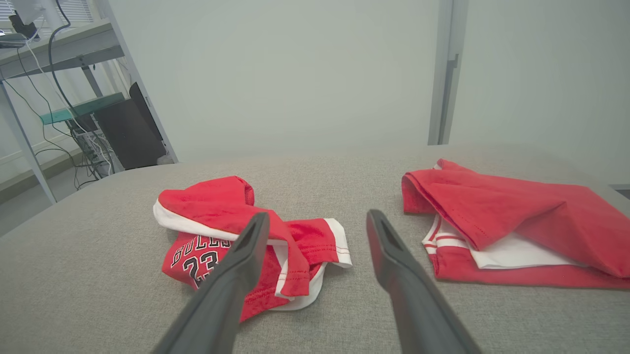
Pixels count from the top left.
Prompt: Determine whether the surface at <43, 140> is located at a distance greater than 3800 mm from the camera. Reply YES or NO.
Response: NO.

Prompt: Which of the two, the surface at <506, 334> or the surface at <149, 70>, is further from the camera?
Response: The surface at <149, 70>.

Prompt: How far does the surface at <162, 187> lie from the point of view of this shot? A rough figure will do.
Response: 477 mm.

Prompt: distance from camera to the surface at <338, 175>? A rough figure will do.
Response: 409 mm.

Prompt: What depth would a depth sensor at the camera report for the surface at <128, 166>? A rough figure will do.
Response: 1440 mm.

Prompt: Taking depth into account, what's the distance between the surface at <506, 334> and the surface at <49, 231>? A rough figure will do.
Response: 645 mm.

